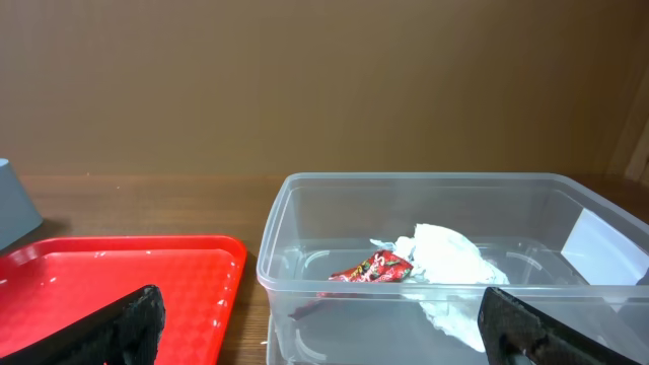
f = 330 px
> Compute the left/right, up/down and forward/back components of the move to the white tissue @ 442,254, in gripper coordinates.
Right: 11.4 centimetres, down: 12.2 centimetres, forward: 18.5 centimetres.
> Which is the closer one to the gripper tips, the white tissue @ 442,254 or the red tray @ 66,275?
The white tissue.
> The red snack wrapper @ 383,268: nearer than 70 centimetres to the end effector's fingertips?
Yes.
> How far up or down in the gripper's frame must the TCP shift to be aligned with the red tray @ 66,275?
Down: 18.9 centimetres.
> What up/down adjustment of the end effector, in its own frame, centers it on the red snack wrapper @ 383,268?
Down: 16.1 centimetres.
